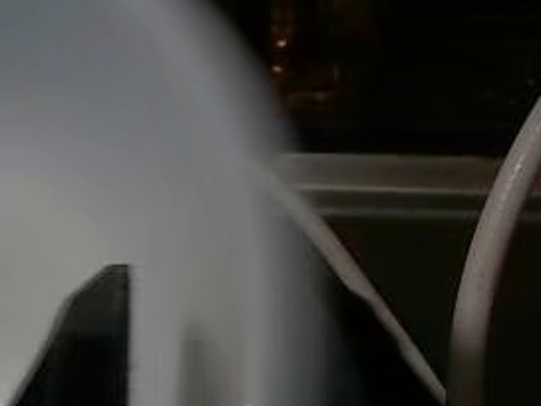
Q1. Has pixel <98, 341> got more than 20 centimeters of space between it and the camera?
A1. no

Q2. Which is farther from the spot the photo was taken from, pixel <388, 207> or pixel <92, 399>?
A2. pixel <388, 207>

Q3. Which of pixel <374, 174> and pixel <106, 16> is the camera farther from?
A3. pixel <374, 174>

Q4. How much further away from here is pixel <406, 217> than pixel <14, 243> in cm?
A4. 25.7 centimeters

